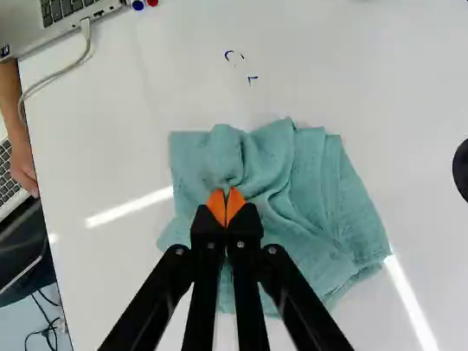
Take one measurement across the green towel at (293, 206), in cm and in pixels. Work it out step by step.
Actual span ≈ 22.3 cm
Edges: (170, 164), (386, 238)
Span in the image = √((386 - 170)² + (238 - 164)²) = 228 px
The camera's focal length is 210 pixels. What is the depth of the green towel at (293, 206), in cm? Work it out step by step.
Depth = focal length · actual span / span in the image = 210 · 22.3 / 228 = 20.5 cm
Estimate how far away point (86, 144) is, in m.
0.269
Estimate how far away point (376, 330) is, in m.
0.190
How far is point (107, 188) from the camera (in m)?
0.253
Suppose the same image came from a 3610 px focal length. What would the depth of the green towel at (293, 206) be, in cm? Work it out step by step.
Depth = focal length · actual span / span in the image = 3610 · 22.3 / 228 = 353.1 cm
